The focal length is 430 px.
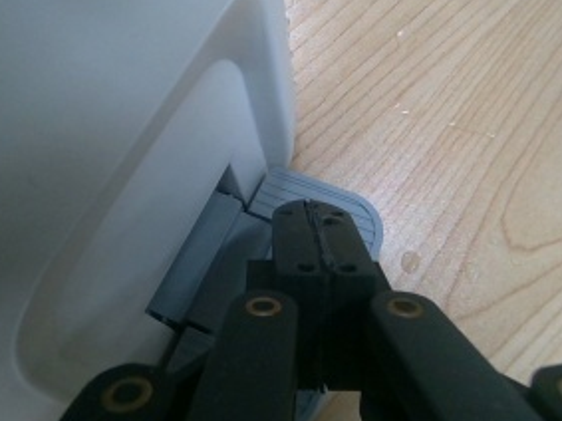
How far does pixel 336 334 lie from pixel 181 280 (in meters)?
0.038

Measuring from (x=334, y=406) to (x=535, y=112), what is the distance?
0.354ft

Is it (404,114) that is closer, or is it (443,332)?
(443,332)

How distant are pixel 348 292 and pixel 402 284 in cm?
4.8

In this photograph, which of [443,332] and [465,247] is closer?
[443,332]

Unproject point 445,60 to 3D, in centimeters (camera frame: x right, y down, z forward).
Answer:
(5.7, -5.2, 15.1)

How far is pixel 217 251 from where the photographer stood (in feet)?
0.324

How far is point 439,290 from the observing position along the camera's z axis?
4.59 inches

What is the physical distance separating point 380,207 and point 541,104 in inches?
2.47

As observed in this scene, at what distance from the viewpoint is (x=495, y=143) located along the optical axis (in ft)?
0.441

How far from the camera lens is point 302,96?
0.496ft

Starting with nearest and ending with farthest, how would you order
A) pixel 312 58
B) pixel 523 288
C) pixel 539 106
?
pixel 523 288, pixel 539 106, pixel 312 58

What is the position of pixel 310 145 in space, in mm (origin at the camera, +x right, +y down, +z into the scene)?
(10, -21, 142)

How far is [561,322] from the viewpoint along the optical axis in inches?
4.31

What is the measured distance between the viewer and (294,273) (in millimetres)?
76

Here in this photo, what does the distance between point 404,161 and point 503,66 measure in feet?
0.166

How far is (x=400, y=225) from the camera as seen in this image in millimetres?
126

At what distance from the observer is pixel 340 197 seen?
0.408 ft

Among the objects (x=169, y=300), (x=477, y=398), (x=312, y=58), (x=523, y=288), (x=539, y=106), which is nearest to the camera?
(x=477, y=398)

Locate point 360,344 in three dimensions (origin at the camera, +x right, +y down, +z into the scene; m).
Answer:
(0.014, 0.024, 0.077)

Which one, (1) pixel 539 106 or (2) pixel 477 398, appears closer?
(2) pixel 477 398

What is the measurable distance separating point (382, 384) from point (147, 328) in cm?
4.8

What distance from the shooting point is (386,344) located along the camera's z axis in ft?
0.207
